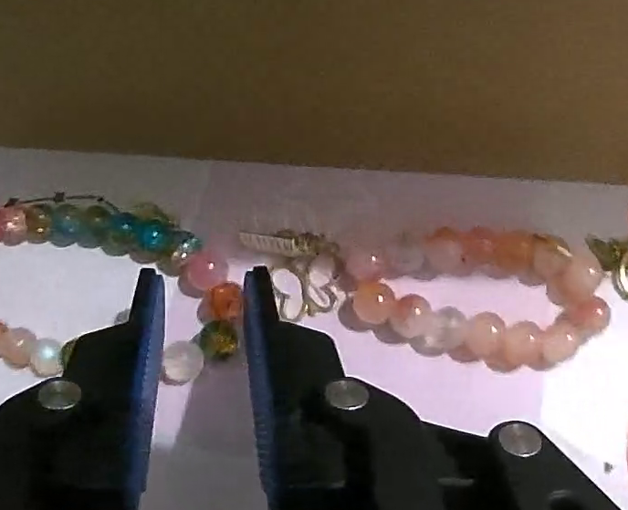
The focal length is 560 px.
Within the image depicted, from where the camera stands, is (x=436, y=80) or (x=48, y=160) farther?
(x=48, y=160)

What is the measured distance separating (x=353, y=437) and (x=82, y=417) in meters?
0.039

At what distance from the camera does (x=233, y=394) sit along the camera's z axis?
115mm

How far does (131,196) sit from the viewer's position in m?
0.137

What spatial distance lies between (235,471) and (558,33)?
105 millimetres

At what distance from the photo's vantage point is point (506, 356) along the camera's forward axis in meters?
0.112

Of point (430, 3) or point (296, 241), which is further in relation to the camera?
point (296, 241)

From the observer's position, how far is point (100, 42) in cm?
10.8

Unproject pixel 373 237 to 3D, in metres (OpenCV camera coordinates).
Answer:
(0.013, -0.004, 0.126)

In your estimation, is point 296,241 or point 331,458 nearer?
point 331,458

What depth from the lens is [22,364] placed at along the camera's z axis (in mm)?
119

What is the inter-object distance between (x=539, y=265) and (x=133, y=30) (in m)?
0.101

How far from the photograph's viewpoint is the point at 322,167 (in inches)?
5.35

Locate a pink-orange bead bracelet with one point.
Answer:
(469, 327)

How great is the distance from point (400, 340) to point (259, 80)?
62 millimetres

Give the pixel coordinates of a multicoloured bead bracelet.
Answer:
(85, 223)

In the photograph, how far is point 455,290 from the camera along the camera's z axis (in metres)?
0.119

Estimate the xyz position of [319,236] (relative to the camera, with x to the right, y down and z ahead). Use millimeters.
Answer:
(1, -4, 128)

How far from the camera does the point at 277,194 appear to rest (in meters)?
0.133
